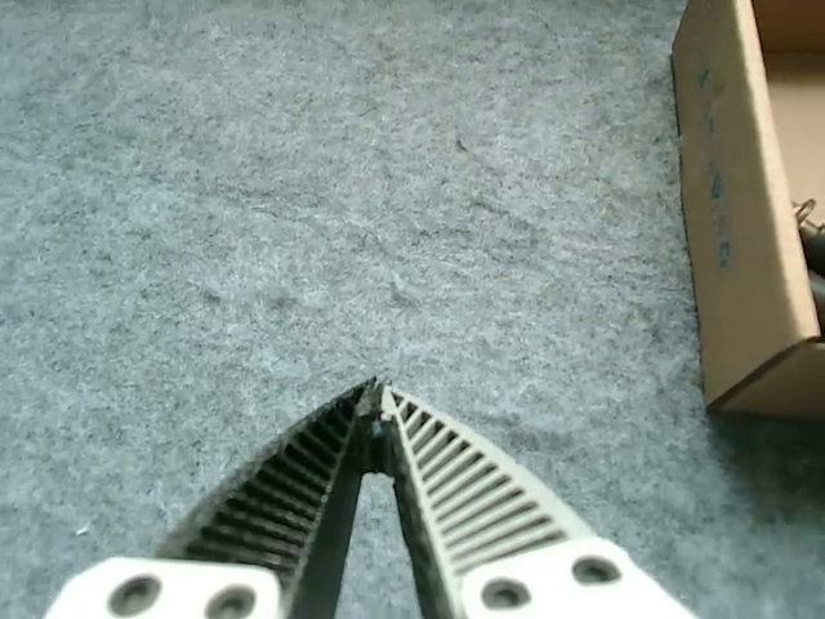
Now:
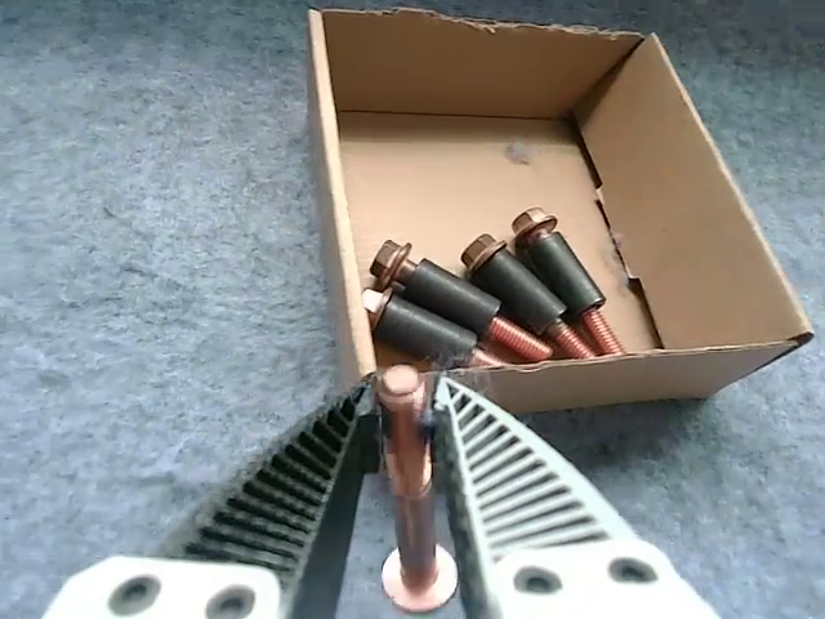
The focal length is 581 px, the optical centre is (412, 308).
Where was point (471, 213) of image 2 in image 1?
out of view
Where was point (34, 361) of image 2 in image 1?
[389, 281]
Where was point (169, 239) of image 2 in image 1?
[519, 177]
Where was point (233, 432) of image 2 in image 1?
[578, 386]
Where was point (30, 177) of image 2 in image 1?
[392, 109]
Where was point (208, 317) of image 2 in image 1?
[554, 261]
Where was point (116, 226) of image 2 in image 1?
[468, 160]
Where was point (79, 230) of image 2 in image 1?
[433, 161]
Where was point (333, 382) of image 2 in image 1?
[692, 351]
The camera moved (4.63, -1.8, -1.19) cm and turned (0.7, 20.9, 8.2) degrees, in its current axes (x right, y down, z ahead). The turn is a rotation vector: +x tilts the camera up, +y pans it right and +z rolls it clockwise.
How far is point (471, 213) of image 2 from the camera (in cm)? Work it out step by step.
Same point in image 1: out of view, so can't triangulate
Depth by eye ≈ 25.3 cm
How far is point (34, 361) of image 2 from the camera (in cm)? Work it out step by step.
Same point in image 1: (389, 281)
Lens distortion: small
Without the rotation = (389, 281) rotated by (-0.7, -20.9, -8.2) degrees = (161, 306)
Parallax in x = 161 - 34 = 127 px
Pixels from centre = 161 - 412 = -251 px
Depth = (focal length * move right - pixels from centre * move ahead) / parallax = (581 * 4.63 - (-251) * (-1.19)) / 127 = (2690.03 - 298.69) / 127 = 2391.34 / 127 = 18.8 cm
